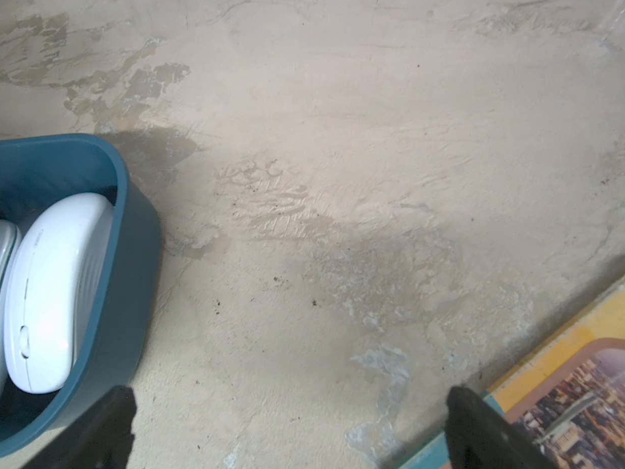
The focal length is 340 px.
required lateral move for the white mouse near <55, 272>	left
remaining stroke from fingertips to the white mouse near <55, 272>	0.092 metres
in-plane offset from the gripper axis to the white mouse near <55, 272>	0.132 metres left, 0.023 metres down
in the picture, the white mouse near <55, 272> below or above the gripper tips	above
